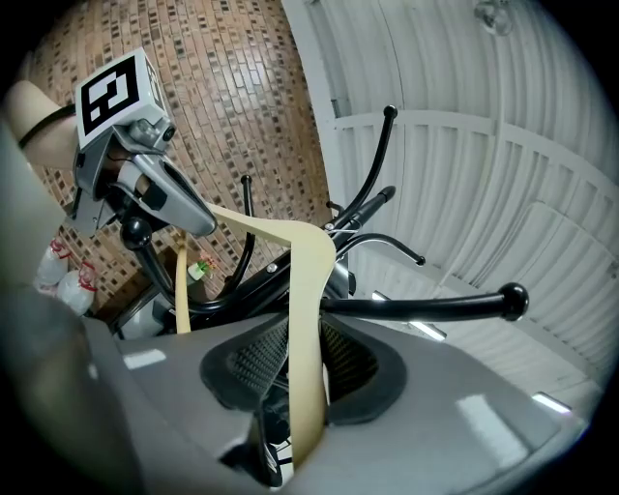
[request] Tell which is farther away: the long knobbed peg at pixel <426, 307> or point <216, 282>.
[reply] Point <216, 282>.
[request] Does point <238, 192> lie farther from the camera than point <178, 199>?
[reply] Yes.
[request] what is distance of point <363, 291> to the camera
[reply] 2.79 m.
[request] What's the distance from my viewpoint to point <350, 159>?
[reply] 1.44 m.
[request] How far is point <238, 192> to point <178, 199>?
[reply] 0.94 m.
